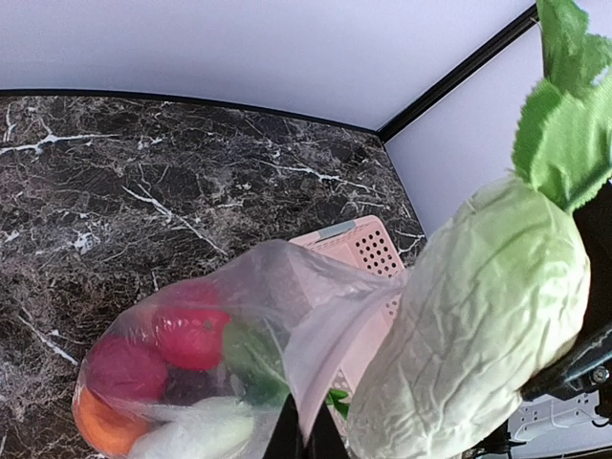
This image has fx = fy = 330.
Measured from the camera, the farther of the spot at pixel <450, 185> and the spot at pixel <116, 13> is the spot at pixel <450, 185>.
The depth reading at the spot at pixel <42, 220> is 30.8 cm.
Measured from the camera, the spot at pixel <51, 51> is 32.9 cm away.
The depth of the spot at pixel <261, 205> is 51.0 cm.
